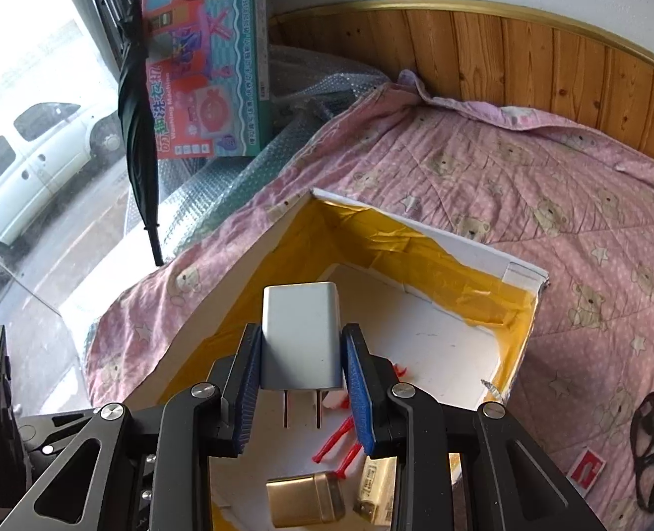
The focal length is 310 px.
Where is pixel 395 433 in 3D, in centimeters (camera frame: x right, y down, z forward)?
(1.8, 4.3, 6.9)

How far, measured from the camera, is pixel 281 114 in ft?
1.845

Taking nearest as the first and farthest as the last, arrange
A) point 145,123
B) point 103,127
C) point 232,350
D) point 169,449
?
point 169,449 → point 232,350 → point 145,123 → point 103,127

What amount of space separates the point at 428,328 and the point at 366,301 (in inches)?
2.99

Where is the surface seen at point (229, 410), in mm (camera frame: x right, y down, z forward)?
(-25, 39, 72)

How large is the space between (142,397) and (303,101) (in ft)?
1.816

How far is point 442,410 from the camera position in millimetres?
77

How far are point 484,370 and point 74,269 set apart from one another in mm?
3279

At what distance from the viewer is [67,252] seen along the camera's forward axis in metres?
2.548

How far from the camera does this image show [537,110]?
381 millimetres

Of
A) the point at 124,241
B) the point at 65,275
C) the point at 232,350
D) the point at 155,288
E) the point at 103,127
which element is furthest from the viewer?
the point at 103,127

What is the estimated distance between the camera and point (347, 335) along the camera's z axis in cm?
11.3

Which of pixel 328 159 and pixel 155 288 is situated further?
pixel 328 159

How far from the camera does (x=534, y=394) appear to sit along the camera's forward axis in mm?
226

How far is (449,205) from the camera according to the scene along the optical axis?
0.370 meters

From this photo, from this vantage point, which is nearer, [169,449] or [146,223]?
[169,449]

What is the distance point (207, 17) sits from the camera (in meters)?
0.417

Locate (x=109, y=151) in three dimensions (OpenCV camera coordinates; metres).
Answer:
(-3.032, -1.594, 3.289)

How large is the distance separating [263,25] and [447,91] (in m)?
0.383

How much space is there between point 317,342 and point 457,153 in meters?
0.425

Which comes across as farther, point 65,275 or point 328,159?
point 65,275

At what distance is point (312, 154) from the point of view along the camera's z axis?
0.505m

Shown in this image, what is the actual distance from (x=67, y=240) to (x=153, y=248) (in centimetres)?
353.0
